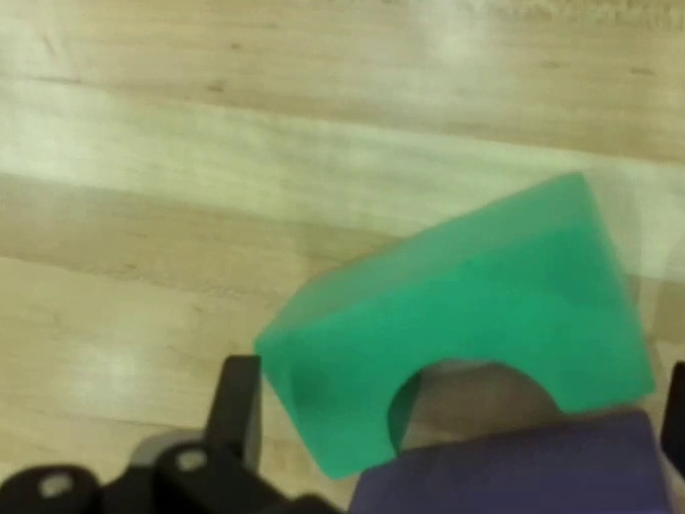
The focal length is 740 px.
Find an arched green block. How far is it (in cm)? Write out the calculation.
Location: (496, 288)
Edge pixels: (287, 410), (622, 278)
Size in the image = sqrt((622 - 287)**2 + (410 - 278)**2) = 360 px
True size ~ 7.5 cm
Depth = focal length * true size / size in the image = 740 * 7.5 / 360 = 15.4 cm
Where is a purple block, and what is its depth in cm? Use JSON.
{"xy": [551, 494], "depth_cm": 15.9}
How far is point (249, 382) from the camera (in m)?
0.14
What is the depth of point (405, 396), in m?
0.17
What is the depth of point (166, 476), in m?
0.11
